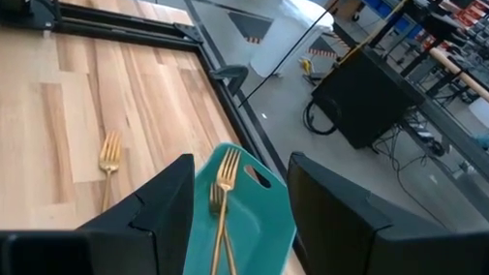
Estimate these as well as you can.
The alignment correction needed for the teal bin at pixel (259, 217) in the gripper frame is 55 mm right and 256 mm down.
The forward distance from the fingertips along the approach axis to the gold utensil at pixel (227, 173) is 290 mm.
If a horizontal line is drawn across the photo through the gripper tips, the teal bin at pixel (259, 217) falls below it.
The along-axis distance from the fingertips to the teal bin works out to 286 mm.
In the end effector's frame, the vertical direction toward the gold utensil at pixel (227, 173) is down.
